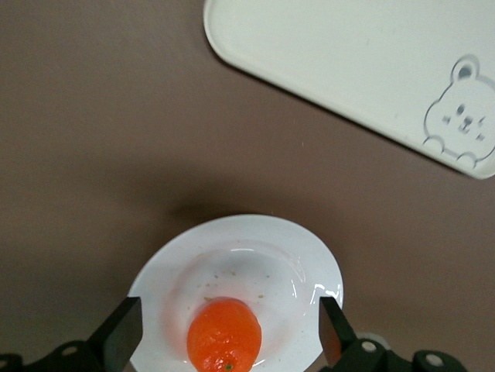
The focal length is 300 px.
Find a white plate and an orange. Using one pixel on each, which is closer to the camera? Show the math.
White plate: at (265, 261), depth ≈ 32.3 cm
Orange: at (224, 335), depth ≈ 28.0 cm
Depths: 28.0 < 32.3
Answer: orange
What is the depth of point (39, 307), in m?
0.280
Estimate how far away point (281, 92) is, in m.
0.279
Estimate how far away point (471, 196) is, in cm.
37.2
